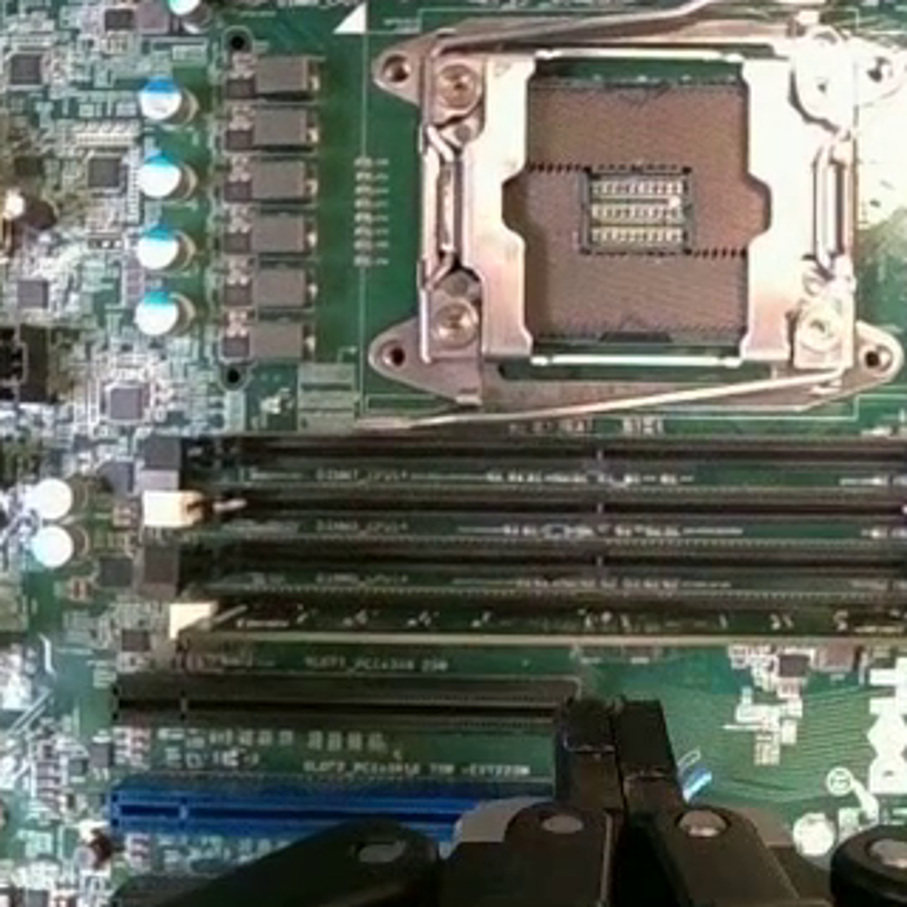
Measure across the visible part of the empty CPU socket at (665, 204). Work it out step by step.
Physical span ≈ 8.1 cm
Edges: (427, 207), (855, 202)
Span in the image = √((855 - 427)² + (207 - 202)²) = 428 px
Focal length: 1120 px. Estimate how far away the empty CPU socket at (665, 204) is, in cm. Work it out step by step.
Distance = focal length · physical span / span in the image = 1120 · 8.1 / 428 = 21.2 cm
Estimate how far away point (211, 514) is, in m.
0.208
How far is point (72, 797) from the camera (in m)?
0.221
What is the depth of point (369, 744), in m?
0.219
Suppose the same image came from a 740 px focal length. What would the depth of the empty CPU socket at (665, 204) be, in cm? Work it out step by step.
Distance = focal length · physical span / span in the image = 740 · 8.1 / 428 = 14.0 cm
